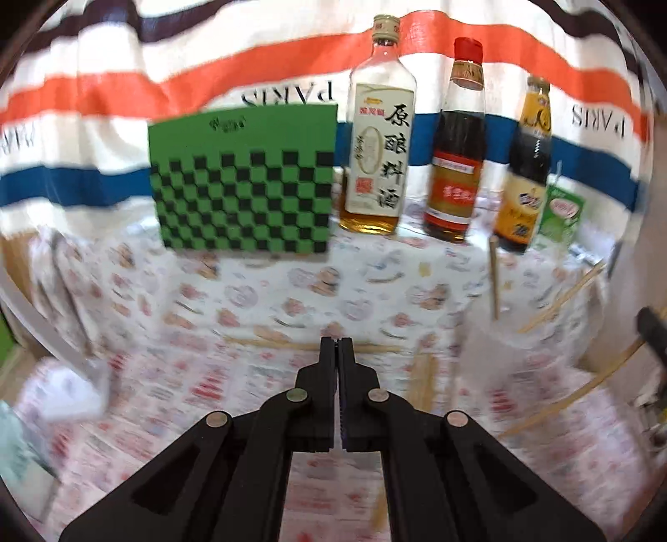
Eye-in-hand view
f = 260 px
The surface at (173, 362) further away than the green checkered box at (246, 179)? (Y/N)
Y.

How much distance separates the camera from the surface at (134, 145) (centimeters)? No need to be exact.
21

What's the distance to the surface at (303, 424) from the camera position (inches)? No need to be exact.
3

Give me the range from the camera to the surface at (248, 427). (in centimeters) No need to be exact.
7

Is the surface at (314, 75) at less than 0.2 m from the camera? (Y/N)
N.

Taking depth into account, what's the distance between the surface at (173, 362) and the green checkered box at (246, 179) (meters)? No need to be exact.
0.24

